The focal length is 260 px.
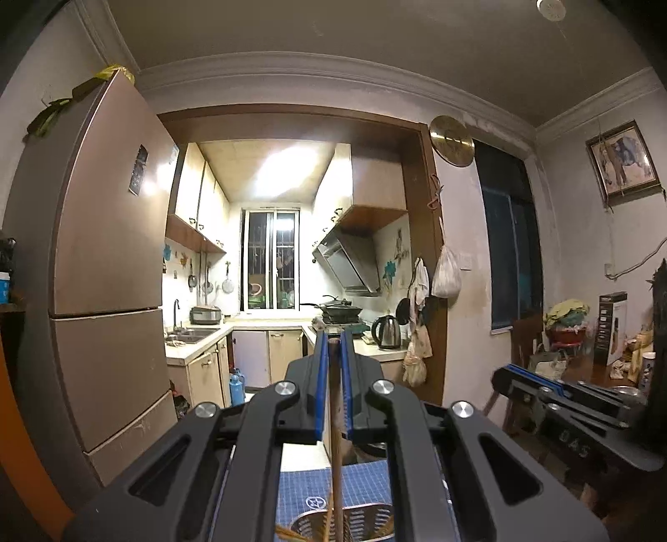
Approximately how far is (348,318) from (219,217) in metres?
1.793

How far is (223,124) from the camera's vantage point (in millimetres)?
1157

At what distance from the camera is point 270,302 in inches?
130.14

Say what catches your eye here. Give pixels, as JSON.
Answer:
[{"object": "pale chopstick", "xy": [336, 442]}]

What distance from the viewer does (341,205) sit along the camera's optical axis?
68.49 inches

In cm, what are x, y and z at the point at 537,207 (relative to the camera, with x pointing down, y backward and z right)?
(-59.8, -165.0, 175.8)

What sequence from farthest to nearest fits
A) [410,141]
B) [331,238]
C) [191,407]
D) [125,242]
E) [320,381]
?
1. [331,238]
2. [410,141]
3. [191,407]
4. [125,242]
5. [320,381]

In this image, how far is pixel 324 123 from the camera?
49.24 inches

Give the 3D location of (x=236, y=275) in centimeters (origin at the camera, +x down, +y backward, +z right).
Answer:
(-0.6, -311.5, -126.1)

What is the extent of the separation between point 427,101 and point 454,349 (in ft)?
5.181

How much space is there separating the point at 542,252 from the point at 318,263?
258.1cm

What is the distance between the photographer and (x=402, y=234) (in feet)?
5.480

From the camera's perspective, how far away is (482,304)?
1299 mm

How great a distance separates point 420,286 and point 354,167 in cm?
82.3

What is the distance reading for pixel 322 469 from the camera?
0.503m

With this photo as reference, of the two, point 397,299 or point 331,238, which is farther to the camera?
point 331,238

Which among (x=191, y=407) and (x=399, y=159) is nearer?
(x=191, y=407)

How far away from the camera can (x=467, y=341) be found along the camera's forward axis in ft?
4.115
